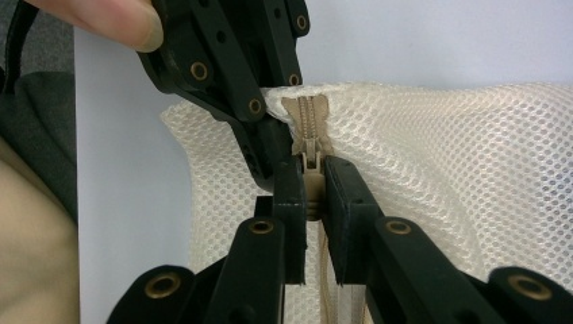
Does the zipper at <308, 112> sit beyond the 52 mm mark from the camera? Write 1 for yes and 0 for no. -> 1
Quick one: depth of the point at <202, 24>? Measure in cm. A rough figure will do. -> Looks like 9 cm.
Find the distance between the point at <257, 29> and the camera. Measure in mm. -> Around 108 mm.
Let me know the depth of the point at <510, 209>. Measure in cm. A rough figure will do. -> Looks like 15 cm.
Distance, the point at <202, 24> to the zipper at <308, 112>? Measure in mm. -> About 41 mm.
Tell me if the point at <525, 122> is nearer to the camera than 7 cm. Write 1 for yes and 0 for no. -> 0
